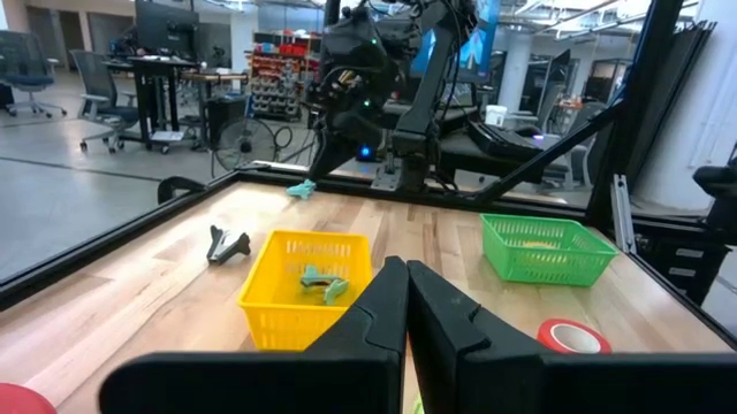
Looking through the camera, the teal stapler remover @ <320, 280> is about 0.4 m away.
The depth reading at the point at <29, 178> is 2.6 m.
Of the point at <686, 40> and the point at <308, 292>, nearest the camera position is the point at <308, 292>.
